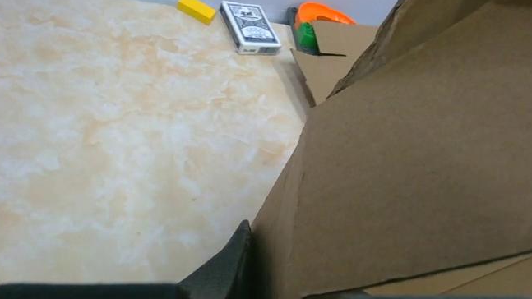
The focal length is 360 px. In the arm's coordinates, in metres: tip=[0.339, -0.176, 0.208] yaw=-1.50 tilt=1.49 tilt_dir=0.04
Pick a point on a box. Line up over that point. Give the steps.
Box: pixel (438, 197)
Going straight down, the gripper lands at: (266, 226)
Offset right in the picture ≈ 0.007 m
Offset up in the picture ≈ -0.030 m (as if seen from straight overhead; perspective puts the point's pixel above the landing spot)
Picture right, in the arm's axes = (cos(yaw), sin(yaw)) = (cos(-1.50), sin(-1.50)) = (0.071, -0.997)
Picture up, in the arm's axes = (-sin(yaw), cos(yaw)) = (0.997, 0.071)
Move = offset right × picture right + offset up × picture up = 0.007 × (0.071, -0.997) + (-0.030) × (0.997, 0.071) = (-0.029, -0.009) m
Goal = tip + move = (0.339, -0.176) + (-0.029, -0.009) = (0.310, -0.185) m
Distance to move = √((-0.029)² + (-0.009)²) = 0.030 m
Lined up before the move (within 0.02 m)? 0.030 ≥ 0.02, so no
